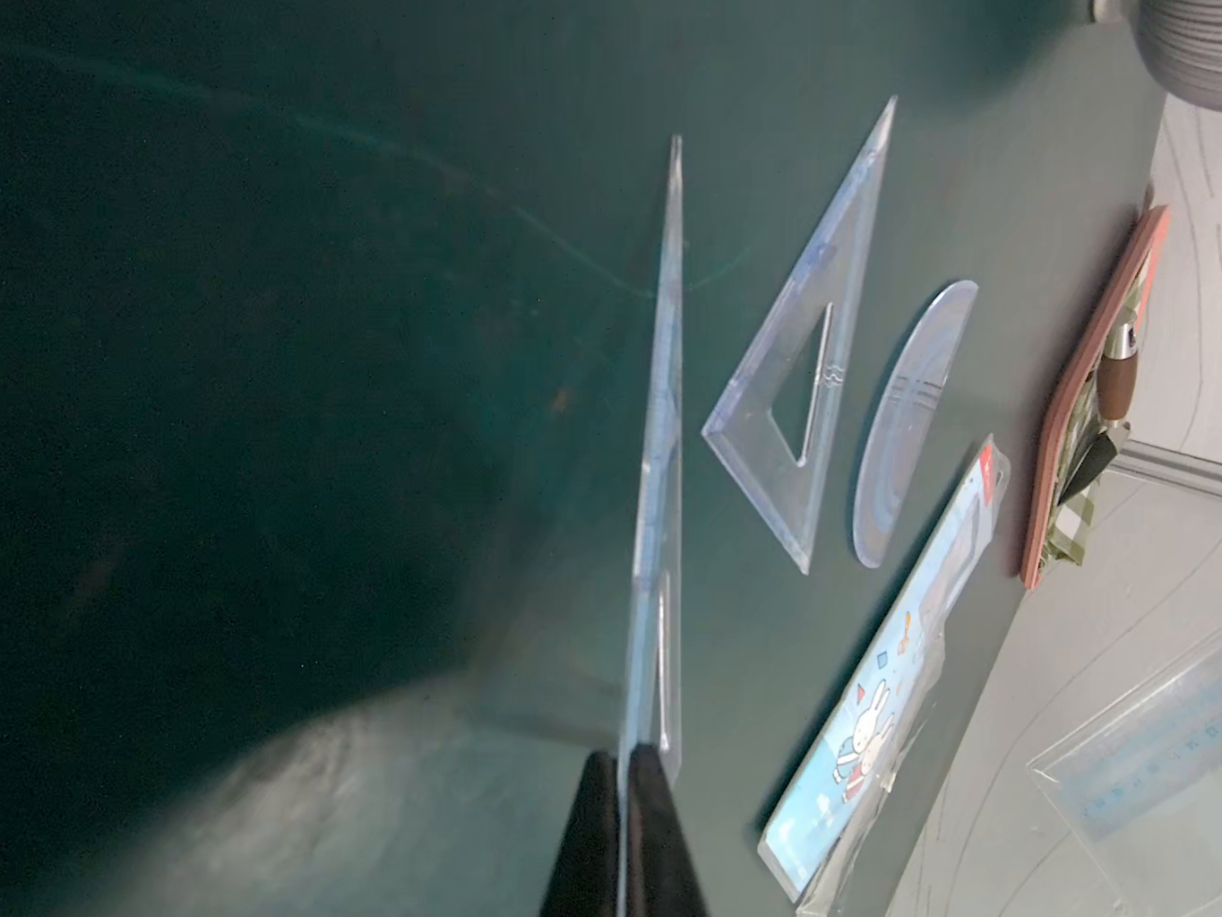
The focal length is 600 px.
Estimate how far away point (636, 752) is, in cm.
9.1
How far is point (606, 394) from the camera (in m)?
0.099
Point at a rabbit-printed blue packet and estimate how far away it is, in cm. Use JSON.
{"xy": [848, 765], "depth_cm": 26.8}
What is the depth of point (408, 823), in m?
0.096
